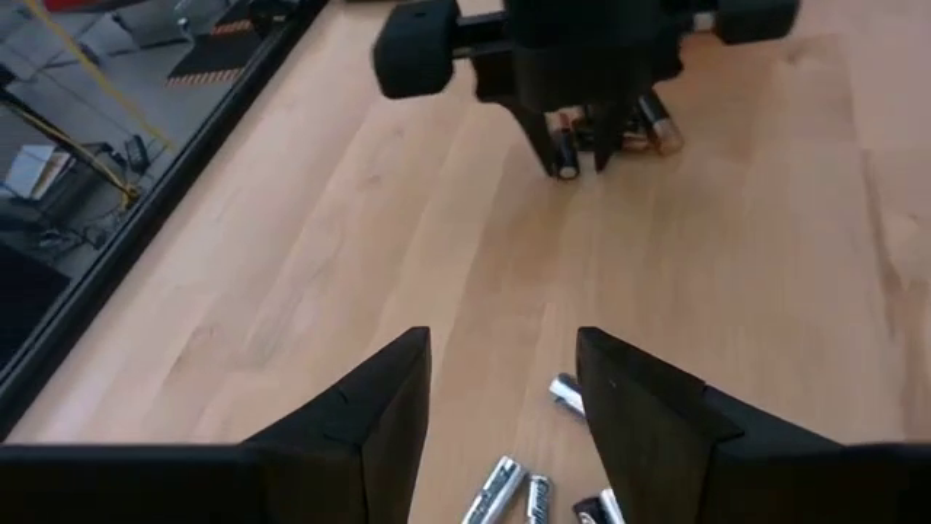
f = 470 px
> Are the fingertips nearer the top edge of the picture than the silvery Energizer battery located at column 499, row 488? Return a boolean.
True
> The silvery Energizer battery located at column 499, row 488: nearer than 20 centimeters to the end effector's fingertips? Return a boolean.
True
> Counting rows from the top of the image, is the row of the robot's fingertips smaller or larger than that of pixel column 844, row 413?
Smaller
